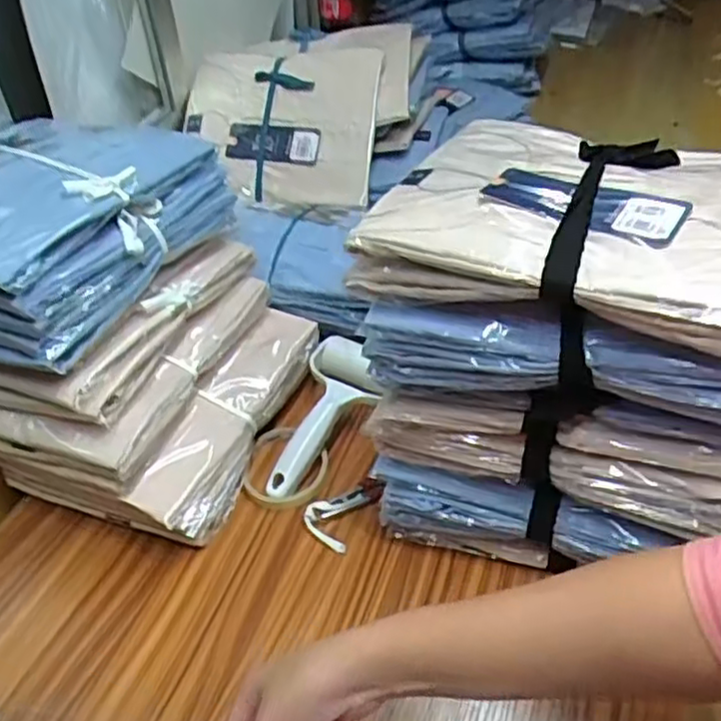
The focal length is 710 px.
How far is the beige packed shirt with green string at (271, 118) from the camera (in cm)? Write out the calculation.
Edges: (183, 128), (375, 128)
True size ~ 23.6 cm
Size in pixels = 375 - 183 = 192 px
Distance = focal length * true size / size in pixels = 710 * 23.6 / 192 = 87.3 cm
